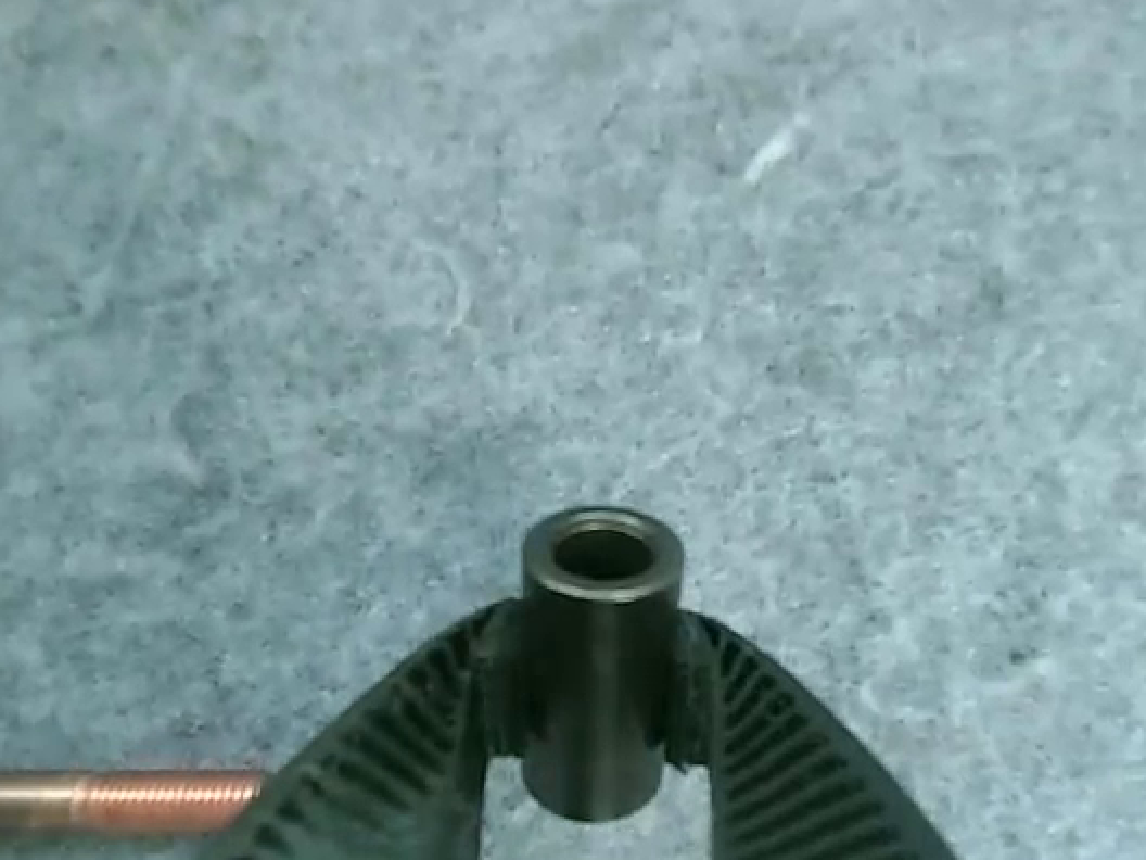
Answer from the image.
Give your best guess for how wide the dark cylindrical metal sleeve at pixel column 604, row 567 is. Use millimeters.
about 17mm
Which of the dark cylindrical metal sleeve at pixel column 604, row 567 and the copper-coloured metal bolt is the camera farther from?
the copper-coloured metal bolt
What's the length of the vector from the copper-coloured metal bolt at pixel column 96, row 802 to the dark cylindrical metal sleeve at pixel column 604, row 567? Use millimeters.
about 97mm
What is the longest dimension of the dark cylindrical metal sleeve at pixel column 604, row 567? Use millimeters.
about 39mm
